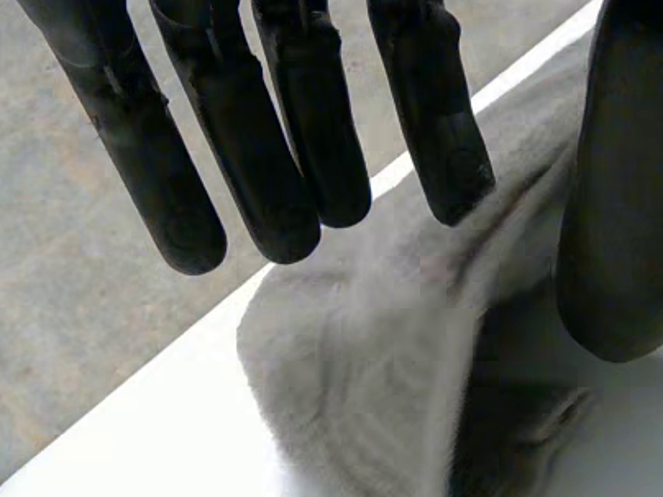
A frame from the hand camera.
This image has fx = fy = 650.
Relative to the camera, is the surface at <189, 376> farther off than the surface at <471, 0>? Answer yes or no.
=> no
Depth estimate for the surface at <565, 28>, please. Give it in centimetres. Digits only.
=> 59.1
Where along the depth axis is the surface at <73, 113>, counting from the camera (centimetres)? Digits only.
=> 52.5
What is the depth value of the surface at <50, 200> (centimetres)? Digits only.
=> 52.6
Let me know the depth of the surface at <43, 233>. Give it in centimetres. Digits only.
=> 52.7
